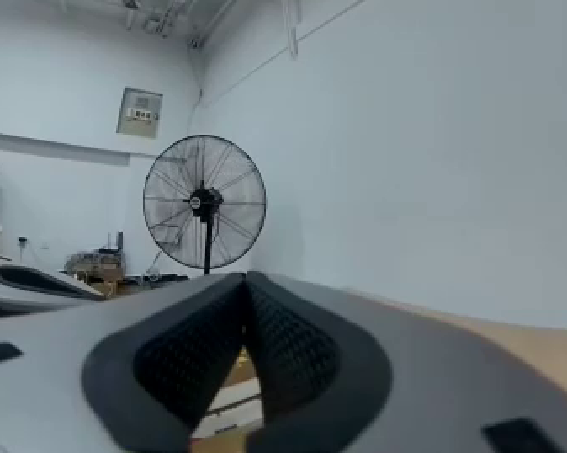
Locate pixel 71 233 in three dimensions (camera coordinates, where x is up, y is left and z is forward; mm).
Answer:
(-204, 2117, 2117)

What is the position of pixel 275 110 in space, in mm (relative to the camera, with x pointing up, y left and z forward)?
(749, 41, 1539)

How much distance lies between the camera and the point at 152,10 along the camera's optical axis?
1768 mm

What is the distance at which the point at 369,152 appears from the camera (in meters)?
1.059

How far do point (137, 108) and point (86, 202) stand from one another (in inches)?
45.58

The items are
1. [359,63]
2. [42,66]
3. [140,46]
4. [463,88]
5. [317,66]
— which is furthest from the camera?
[140,46]

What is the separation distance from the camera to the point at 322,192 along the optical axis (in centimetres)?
128.1

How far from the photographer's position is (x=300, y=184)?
1393 millimetres

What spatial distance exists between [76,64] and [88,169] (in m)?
1.136

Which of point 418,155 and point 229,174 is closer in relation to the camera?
point 418,155

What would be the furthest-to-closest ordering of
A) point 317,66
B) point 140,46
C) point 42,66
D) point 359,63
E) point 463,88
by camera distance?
1. point 140,46
2. point 42,66
3. point 317,66
4. point 359,63
5. point 463,88

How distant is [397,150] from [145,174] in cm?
249.8

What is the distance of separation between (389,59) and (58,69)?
294.0 cm

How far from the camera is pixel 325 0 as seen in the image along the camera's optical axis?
1135 mm

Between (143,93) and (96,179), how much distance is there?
108.5 cm

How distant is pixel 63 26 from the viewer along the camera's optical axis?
4.804 ft

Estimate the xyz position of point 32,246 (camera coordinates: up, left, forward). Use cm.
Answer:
(-39.1, 243.7, 189.1)

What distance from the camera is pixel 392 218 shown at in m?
1.002

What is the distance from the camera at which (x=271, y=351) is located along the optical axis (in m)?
0.104

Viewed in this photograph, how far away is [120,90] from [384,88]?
2585mm

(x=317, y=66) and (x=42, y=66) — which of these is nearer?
(x=317, y=66)

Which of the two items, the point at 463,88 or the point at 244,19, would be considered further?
the point at 244,19

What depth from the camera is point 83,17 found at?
1.562m
